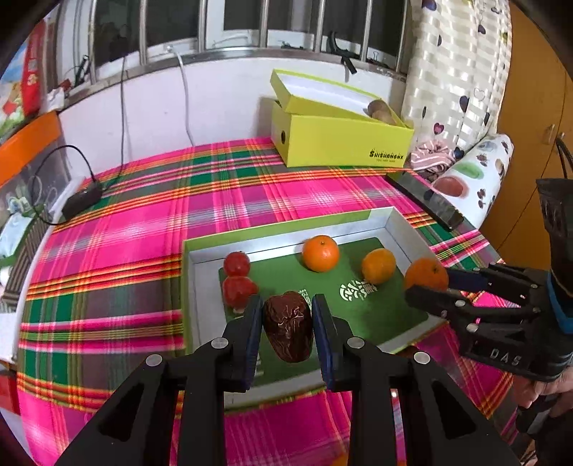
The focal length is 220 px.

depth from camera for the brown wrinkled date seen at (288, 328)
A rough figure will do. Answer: 11 cm.
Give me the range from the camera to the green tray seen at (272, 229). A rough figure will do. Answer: 22 cm.
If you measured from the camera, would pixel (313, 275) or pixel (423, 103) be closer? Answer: Pixel (313, 275).
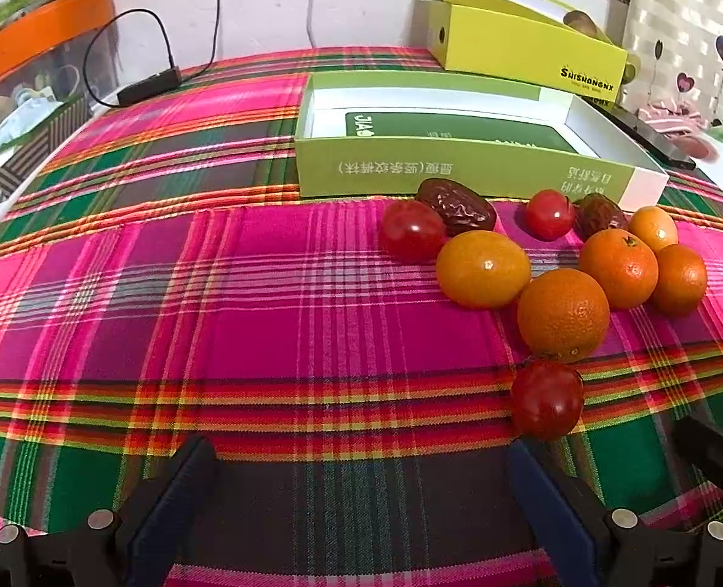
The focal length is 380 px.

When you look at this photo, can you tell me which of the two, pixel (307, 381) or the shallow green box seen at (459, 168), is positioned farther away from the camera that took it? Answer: The shallow green box seen at (459, 168).
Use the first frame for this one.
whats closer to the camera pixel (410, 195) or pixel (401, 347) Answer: Pixel (401, 347).
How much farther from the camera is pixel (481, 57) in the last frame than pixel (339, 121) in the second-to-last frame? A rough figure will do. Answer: 9 cm.
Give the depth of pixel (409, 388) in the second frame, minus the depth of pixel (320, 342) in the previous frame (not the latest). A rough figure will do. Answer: 4 cm.
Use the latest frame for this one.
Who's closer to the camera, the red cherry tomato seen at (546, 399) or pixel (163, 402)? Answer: The red cherry tomato seen at (546, 399).
